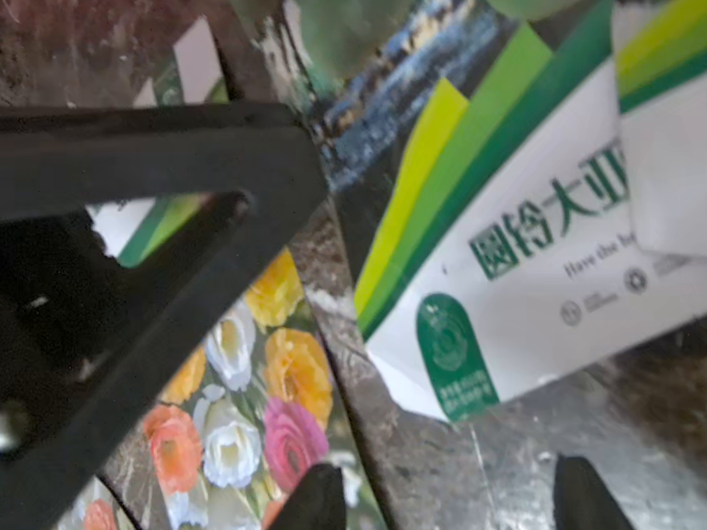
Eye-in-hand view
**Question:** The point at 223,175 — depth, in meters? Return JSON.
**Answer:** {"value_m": 0.106}

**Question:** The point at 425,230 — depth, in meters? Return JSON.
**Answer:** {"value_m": 0.124}

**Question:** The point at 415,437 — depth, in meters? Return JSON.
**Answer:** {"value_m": 0.144}

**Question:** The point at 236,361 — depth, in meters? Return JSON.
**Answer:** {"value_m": 0.190}

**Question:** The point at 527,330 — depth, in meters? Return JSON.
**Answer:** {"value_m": 0.110}

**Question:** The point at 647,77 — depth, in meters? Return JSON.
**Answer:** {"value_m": 0.081}

